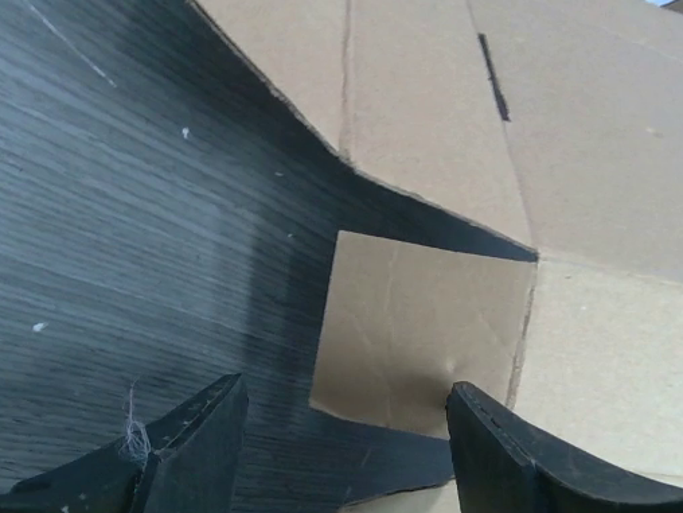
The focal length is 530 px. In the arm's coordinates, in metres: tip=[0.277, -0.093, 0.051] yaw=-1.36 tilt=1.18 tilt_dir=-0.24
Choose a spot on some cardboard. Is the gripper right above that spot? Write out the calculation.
Cardboard: at (628, 167)
Going straight down, the gripper lands at: (329, 385)
Error right in the image: about 0.108 m
Error up in the image: about 0.084 m
Image right, in the arm's axes = (cos(yaw), sin(yaw)) = (cos(-1.36), sin(-1.36)) = (0.209, -0.978)
Image up, in the arm's axes = (-sin(yaw), cos(yaw)) = (0.978, 0.209)
Move = error right * image right + error up * image up = 0.108 * (0.209, -0.978) + 0.084 * (0.978, 0.209) = (0.105, -0.088) m
Goal = tip + move = (0.277, -0.093) + (0.105, -0.088) = (0.382, -0.181) m
Length of the move = sqrt(0.105^2 + (-0.088)^2) = 0.137 m
Lined up (within 0.02 m)? 0.137 >= 0.02, so no
